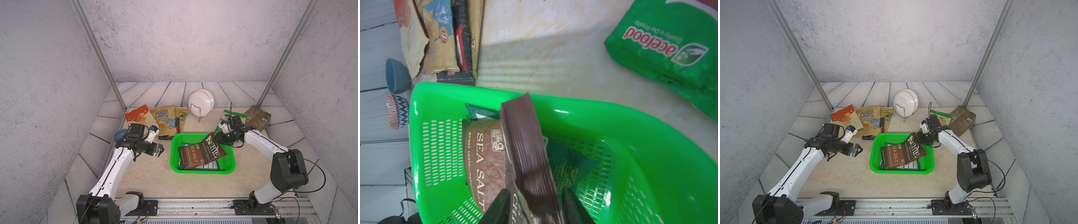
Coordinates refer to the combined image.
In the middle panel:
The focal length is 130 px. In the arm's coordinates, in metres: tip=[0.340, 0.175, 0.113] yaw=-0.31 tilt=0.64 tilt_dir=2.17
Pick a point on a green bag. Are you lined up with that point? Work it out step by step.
Green bag: pixel (670, 48)
Where the gripper would land if it went straight down: (537, 190)
Gap right in the picture: about 0.084 m
Gap up in the picture: about 0.105 m
Picture right, in the arm's axes = (cos(yaw), sin(yaw)) = (cos(-0.31), sin(-0.31)) = (0.952, -0.305)
Picture up, in the arm's axes = (-sin(yaw), cos(yaw)) = (0.305, 0.952)
Move = gap right * picture right + gap up * picture up = 0.084 * (0.952, -0.305) + 0.105 * (0.305, 0.952) = (0.112, 0.074) m
New position = tip + move = (0.340, 0.175) + (0.112, 0.074) = (0.452, 0.249) m
Distance to move = sqrt(0.112^2 + 0.074^2) = 0.134 m
Lined up (within 0.02 m)? 0.134 >= 0.02, so no
